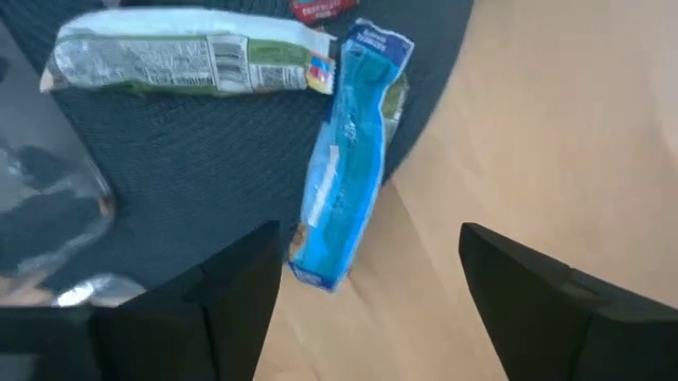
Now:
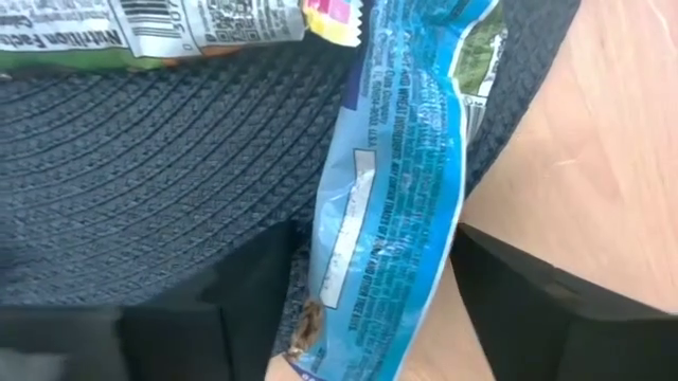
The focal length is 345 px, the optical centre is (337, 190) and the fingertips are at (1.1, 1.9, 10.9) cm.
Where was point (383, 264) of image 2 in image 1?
[341, 205]
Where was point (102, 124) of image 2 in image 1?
[188, 123]
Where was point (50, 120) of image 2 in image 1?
[159, 119]
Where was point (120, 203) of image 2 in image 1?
[195, 171]
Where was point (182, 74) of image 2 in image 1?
[238, 100]
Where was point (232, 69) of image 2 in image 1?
[265, 98]
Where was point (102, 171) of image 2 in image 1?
[186, 151]
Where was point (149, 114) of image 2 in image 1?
[217, 119]
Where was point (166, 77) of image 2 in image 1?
[229, 101]
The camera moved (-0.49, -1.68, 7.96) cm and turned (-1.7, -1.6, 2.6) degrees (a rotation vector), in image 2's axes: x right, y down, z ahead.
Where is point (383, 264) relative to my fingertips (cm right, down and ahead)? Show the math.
Same point in image 1: (341, 205)
Lens distortion: small
With the camera's turn undone = (341, 205) rotated by (1.7, 1.6, -2.6) degrees = (351, 194)
Parallax in y = 194 - 264 = -70 px
Pixels from centre = 194 - 190 = 4 px
Depth = (focal length * move down - pixels from centre * move ahead) / parallax = (345 * (-1.68) - 4 * 7.96) / (-70) = (-579.6 - 31.84) / (-70) = -611.44 / (-70) = 8.7 cm
Right of the camera = (x - centre x) * depth / focal length = (383 - 337) * 8.7 / 345 = 1.2 cm
Down from the camera = (y - centre y) * depth / focal length = (264 - 190) * 8.7 / 345 = 1.9 cm
From the fingertips = (right, down, depth) - fingertips = (1.2, 1.9, 8.7) - (1.1, 1.9, 10.9) = (0.1, 0.0, -2.2) cm
Between the fingers? yes
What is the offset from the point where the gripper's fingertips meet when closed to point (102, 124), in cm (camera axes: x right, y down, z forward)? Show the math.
Same point in image 1: (188, 123)
Lens distortion: small
With the camera's turn undone = (188, 123) rotated by (1.7, 1.6, -2.6) degrees = (195, 120)
Parallax in x = 195 - 102 = 93 px
Pixels from centre = 195 - 337 = -142 px
Depth = (focal length * move right - pixels from centre * move ahead) / parallax = (345 * (-0.49) - (-142) * 7.96) / 93 = (-169.05 - (-1130.32)) / 93 = 961.27 / 93 = 10.3 cm
Right of the camera = (x - centre x) * depth / focal length = (102 - 337) * 10.3 / 345 = -7.0 cm
Down from the camera = (y - centre y) * depth / focal length = (124 - 190) * 10.3 / 345 = -2.0 cm
From the fingertips = (right, down, depth) - fingertips = (-7.0, -2.0, 10.3) - (1.1, 1.9, 10.9) = (-8.1, -3.9, -0.6) cm
Between the fingers? no
